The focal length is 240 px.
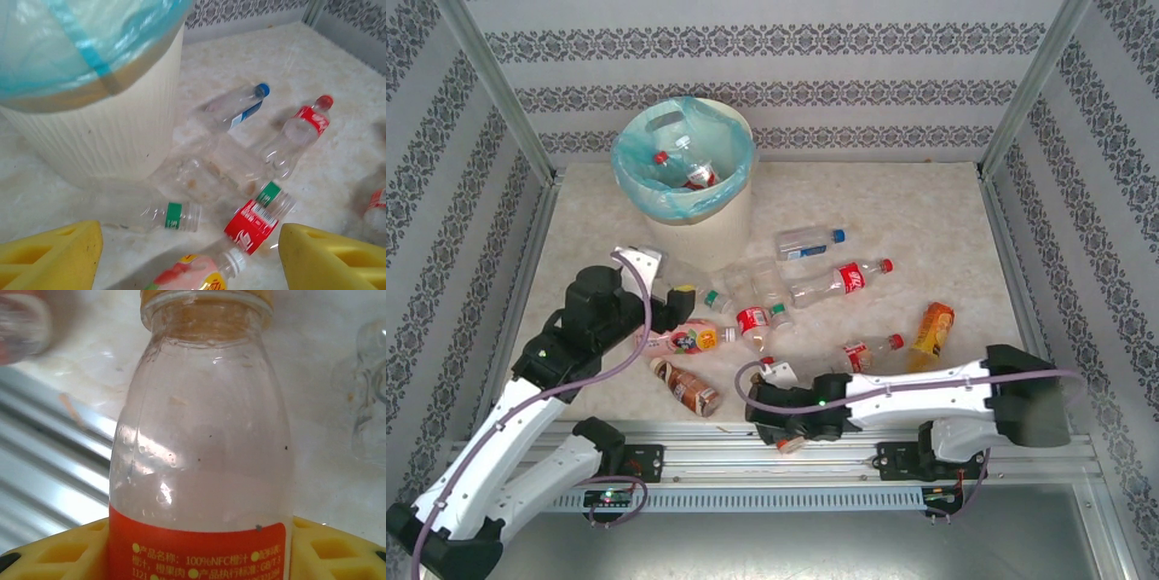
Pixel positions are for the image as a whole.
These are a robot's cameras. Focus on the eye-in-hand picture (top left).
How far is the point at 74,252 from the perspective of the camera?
0.242 feet

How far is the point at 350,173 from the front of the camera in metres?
0.43

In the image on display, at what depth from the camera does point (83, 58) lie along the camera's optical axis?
0.17 m

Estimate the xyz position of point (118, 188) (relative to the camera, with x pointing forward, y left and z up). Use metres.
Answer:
(0.356, 0.106, -0.062)

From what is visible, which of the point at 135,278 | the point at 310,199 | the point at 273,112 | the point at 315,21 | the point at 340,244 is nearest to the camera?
the point at 340,244

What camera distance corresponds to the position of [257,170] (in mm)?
379

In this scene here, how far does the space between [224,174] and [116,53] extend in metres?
0.25

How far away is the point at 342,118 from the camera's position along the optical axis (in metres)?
0.52

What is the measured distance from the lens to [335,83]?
1.940 feet

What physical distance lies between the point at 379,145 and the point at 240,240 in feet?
1.25

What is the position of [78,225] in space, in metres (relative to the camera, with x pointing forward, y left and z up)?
(0.085, 0.040, -0.028)

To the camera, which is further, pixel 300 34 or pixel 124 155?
pixel 300 34

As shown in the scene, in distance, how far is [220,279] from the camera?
0.26 metres

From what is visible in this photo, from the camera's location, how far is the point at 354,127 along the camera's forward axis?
0.50 meters

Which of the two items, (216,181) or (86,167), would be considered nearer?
(86,167)

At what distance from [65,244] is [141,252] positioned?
0.28m

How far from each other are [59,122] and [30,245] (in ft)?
0.63
